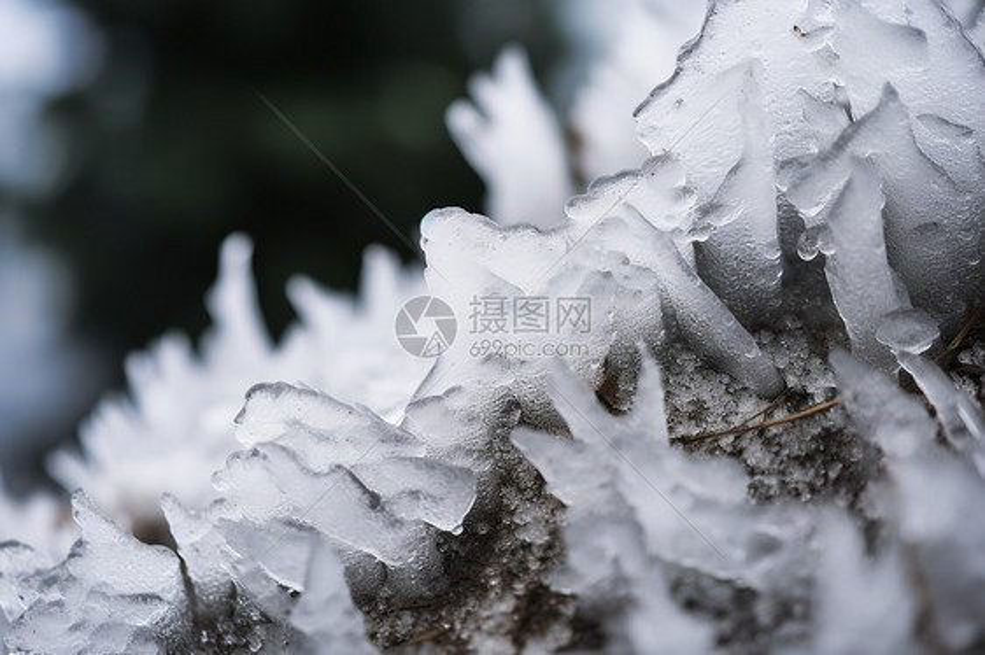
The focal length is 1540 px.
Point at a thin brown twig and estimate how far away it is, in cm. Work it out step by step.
Position in the image: (765, 422)
Endpoints: (680, 440), (840, 401)
Apparent size = sqrt((840 - 680)^2 + (440 - 401)^2) = 165 px
Physical size ≈ 2.5 cm
Depth = focal length * physical size / apparent size = 1540 * 2.5 / 165 = 23.3 cm
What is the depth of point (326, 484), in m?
0.222
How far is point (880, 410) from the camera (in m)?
0.207
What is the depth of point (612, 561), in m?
0.204
